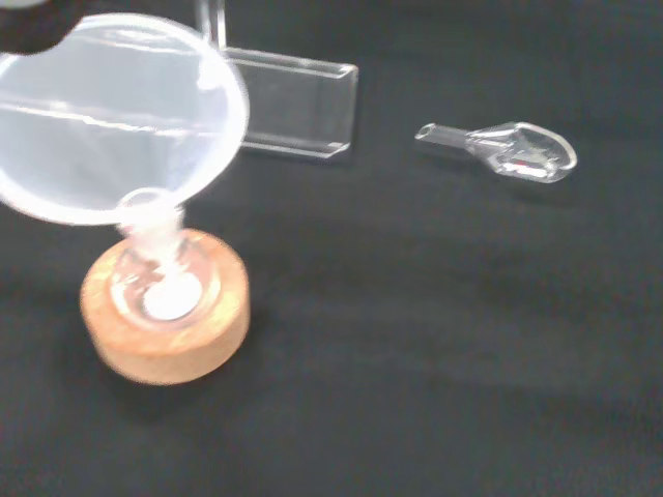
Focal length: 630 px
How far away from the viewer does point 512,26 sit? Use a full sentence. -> Point 512,26 appears at a camera distance of 55.9 centimeters.
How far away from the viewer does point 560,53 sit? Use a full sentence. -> Point 560,53 appears at a camera distance of 54.1 centimeters.
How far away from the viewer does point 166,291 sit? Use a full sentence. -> Point 166,291 appears at a camera distance of 30.3 centimeters.
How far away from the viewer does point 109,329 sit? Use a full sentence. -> Point 109,329 appears at a camera distance of 30.0 centimeters.
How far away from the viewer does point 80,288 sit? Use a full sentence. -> Point 80,288 appears at a camera distance of 34.6 centimeters.
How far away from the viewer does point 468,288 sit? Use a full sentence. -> Point 468,288 appears at a camera distance of 37.3 centimeters.
